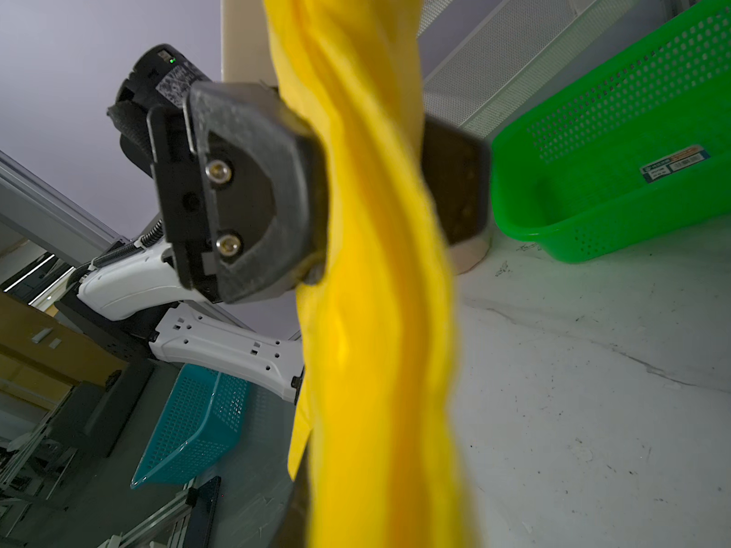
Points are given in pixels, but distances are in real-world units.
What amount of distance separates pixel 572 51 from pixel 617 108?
0.106 metres

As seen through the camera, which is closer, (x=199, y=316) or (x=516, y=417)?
(x=516, y=417)

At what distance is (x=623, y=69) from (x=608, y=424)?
1.416 feet

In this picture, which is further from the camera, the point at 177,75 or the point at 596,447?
the point at 596,447

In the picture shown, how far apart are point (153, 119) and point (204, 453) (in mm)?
704

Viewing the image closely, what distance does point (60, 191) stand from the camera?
0.522 meters

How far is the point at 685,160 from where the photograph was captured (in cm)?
39.7

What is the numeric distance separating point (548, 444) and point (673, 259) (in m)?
0.224

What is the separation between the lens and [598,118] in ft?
1.563

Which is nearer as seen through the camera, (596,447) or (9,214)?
(596,447)

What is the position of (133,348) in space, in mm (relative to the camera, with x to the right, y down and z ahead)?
(-288, 86, 357)

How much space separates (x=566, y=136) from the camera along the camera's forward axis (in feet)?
1.641

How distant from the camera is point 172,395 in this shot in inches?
31.36

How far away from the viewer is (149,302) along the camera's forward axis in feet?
1.021

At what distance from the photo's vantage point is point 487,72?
0.521 metres

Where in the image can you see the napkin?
[382,332]

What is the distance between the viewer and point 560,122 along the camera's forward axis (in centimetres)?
49.1

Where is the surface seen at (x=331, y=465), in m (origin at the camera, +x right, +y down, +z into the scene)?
(-0.007, 0.034, 0.058)
